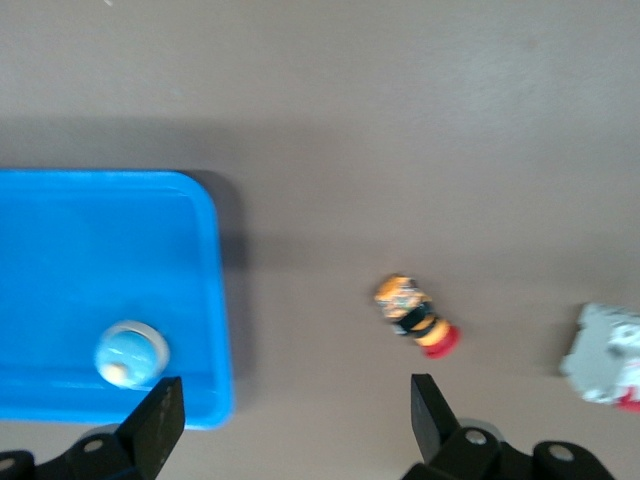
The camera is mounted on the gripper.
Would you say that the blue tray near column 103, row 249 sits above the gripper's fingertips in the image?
Yes.

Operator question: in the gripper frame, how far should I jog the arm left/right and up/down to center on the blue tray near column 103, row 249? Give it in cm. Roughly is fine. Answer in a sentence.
Move 20 centimeters left and 3 centimeters up.

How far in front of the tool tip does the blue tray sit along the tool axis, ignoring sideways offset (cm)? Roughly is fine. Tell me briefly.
Estimated 21 centimeters.

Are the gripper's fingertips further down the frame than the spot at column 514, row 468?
No.

